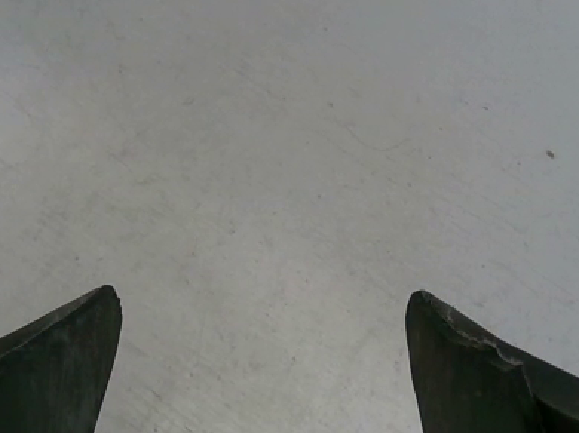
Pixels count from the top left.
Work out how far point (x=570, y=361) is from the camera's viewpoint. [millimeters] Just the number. 340
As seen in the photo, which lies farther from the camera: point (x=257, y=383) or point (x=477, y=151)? point (x=477, y=151)
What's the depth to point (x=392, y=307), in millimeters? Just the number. 327
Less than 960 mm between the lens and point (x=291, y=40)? Yes.
